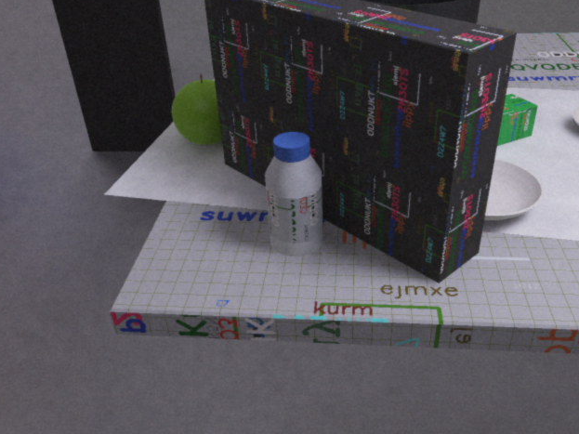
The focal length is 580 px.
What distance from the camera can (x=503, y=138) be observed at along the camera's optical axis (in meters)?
0.66

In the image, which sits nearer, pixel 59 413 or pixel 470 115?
pixel 470 115

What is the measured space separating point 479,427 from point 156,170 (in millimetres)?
877

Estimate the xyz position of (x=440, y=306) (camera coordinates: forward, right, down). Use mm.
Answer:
(454, 119, 70)

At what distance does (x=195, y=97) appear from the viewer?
657mm

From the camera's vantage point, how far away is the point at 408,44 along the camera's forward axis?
399 mm

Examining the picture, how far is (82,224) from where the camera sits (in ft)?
6.06

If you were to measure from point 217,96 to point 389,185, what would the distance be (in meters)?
0.24

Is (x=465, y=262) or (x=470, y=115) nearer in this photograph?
(x=470, y=115)

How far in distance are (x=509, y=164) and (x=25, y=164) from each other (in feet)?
6.68

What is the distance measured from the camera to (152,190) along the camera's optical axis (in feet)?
2.04

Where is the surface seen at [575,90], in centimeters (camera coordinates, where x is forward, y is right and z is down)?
(78.8, 39.0, -17.2)

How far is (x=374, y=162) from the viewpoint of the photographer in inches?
18.63

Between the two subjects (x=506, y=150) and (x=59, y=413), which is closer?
(x=506, y=150)

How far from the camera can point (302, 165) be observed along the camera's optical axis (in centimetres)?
47.5

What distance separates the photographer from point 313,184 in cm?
48.1

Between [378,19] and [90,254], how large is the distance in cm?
145.6
